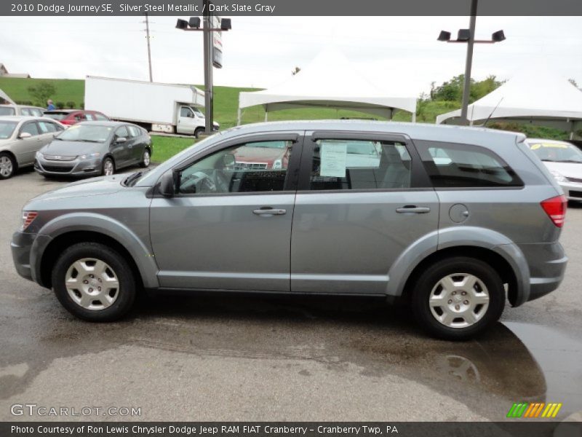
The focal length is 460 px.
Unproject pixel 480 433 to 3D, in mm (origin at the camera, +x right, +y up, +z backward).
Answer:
(1076, -1221, -2586)

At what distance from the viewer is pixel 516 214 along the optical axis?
11.4 ft

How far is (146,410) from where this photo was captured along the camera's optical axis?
2721 millimetres

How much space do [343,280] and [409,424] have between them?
1.24 meters

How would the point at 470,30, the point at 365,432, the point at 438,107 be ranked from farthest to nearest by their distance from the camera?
the point at 438,107 → the point at 470,30 → the point at 365,432

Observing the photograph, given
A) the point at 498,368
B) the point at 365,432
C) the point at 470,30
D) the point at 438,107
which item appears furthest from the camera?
the point at 438,107

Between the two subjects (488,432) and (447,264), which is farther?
(447,264)

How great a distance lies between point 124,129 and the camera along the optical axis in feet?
44.0

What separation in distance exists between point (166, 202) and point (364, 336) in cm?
196

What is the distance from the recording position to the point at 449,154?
3.61 metres

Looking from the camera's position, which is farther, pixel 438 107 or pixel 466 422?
pixel 438 107

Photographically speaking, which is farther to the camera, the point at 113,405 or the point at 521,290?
the point at 521,290

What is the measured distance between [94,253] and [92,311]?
51 centimetres

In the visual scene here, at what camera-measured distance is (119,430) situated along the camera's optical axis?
256 cm

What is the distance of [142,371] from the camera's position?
3.15 metres

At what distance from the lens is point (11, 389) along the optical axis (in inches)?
114

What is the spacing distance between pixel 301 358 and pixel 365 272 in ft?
2.76

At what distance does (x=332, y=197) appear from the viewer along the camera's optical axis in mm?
3590

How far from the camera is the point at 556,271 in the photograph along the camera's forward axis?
141 inches

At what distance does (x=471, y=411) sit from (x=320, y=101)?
49.5ft

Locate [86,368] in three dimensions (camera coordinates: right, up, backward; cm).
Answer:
(-143, -104, -318)

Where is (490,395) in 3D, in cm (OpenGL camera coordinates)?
(130, -116, -297)

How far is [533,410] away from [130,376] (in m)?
2.61
